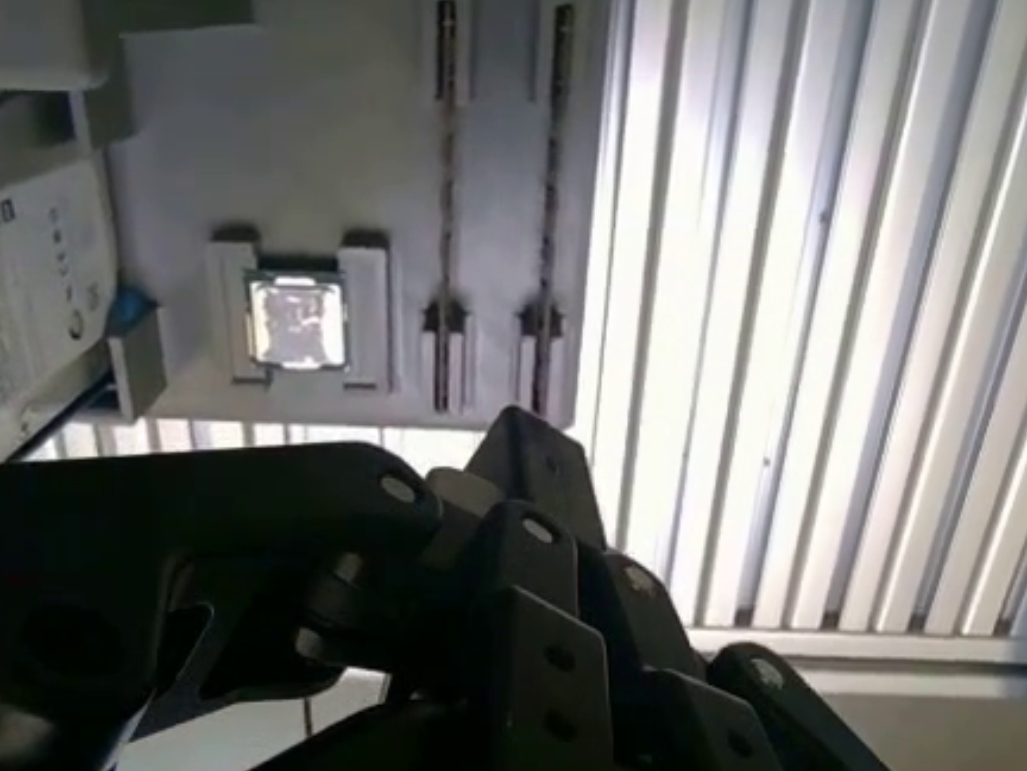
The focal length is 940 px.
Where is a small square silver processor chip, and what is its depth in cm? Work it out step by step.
Location: (295, 327)
Opposite edges: (297, 274), (297, 370)
Size in the image = 370 - 274 = 96 px
Real size ≈ 3.5 cm
Distance = focal length · real size / size in the image = 940 · 3.5 / 96 = 34.3 cm
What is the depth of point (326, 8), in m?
0.30
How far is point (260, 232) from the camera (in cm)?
33.7
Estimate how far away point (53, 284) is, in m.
0.29
